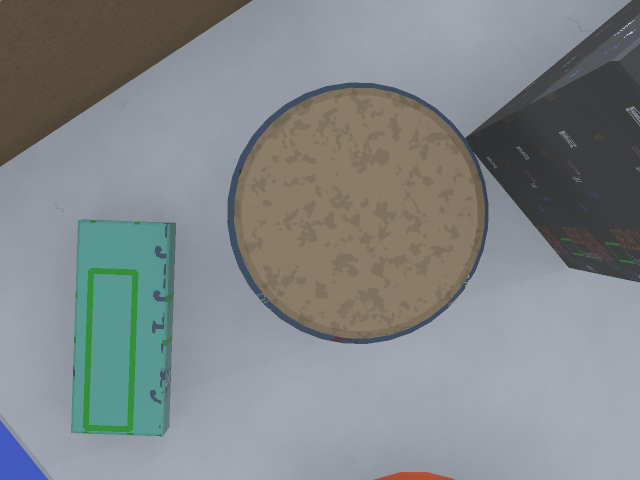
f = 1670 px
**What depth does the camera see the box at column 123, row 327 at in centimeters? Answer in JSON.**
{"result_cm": 54}

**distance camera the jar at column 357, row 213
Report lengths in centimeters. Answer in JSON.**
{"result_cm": 42}

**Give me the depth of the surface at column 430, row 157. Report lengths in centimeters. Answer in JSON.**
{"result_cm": 42}

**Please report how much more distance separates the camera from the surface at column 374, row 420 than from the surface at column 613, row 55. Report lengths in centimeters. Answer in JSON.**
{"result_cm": 28}

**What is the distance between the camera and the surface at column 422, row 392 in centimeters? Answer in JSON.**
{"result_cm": 57}

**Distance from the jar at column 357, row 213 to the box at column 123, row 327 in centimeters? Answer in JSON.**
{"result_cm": 15}

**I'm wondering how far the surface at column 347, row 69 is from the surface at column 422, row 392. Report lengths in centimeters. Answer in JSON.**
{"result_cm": 11}

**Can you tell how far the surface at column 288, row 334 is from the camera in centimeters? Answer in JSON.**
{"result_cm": 57}

